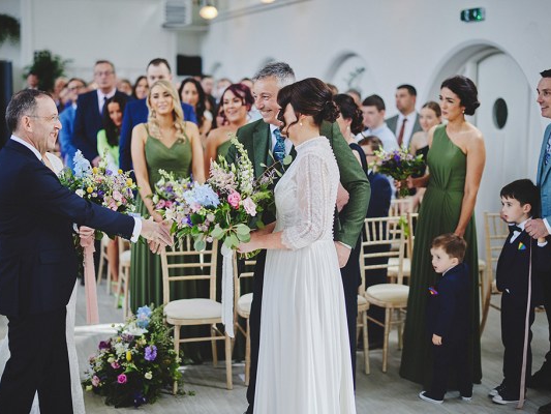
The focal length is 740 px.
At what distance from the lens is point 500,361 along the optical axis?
5.59 meters

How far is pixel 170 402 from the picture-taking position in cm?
473

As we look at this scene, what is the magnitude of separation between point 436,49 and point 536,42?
5.89ft

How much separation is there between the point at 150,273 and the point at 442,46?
472 cm

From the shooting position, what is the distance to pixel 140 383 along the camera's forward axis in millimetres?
4657

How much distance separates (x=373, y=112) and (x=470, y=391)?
11.7 ft

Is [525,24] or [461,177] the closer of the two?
[461,177]

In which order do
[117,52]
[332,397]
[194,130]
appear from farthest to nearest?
[117,52] > [194,130] > [332,397]

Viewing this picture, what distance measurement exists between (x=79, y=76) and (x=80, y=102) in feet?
29.9

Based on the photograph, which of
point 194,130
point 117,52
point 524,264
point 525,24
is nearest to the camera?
point 524,264

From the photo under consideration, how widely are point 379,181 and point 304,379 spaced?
9.10ft

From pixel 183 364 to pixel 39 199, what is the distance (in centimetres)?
246

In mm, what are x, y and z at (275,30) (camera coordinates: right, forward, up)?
(0, 13057, 3128)

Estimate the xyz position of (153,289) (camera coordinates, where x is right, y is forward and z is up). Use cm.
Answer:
(-91, 546, -61)

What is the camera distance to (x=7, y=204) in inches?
131

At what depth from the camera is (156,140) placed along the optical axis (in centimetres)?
534

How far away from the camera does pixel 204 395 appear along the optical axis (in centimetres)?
484

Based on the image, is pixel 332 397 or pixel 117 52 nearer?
pixel 332 397

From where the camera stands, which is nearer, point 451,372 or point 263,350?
point 263,350

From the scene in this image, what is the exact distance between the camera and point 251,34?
1410 centimetres

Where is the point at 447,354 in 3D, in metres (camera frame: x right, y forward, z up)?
(1.09, 4.69, -0.93)

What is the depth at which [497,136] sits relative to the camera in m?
8.00

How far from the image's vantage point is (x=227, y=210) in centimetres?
328
